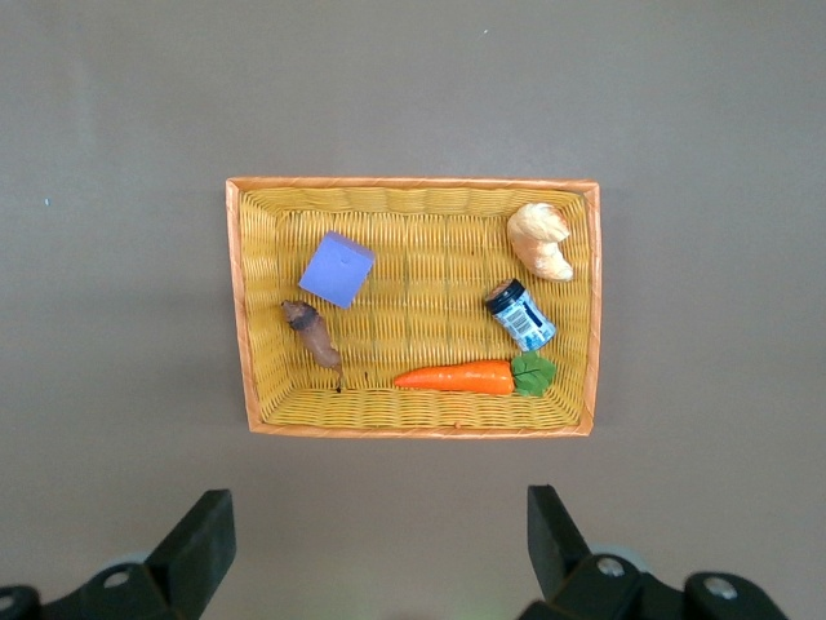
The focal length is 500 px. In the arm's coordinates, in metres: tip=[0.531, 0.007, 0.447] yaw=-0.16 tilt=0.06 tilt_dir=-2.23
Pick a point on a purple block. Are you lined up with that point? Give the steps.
Purple block: pixel (337, 271)
Where the gripper would land: (413, 300)
Gap right in the image ≈ -0.079 m
Gap up in the image ≈ 0.041 m
Image right, in the arm's axes = (cos(yaw), sin(yaw)) = (cos(-0.16), sin(-0.16)) = (0.987, -0.159)
Image up, in the arm's axes = (-sin(yaw), cos(yaw)) = (0.159, 0.987)
Move = gap right × image right + gap up × image up = -0.079 × (0.987, -0.159) + 0.041 × (0.159, 0.987) = (-0.071, 0.053) m
Goal = tip + move = (0.531, 0.007) + (-0.071, 0.053) = (0.460, 0.060) m
Distance to move = √((-0.071)² + 0.053²) = 0.089 m
Lined up (within 0.02 m)? 0.089 ≥ 0.02, so no
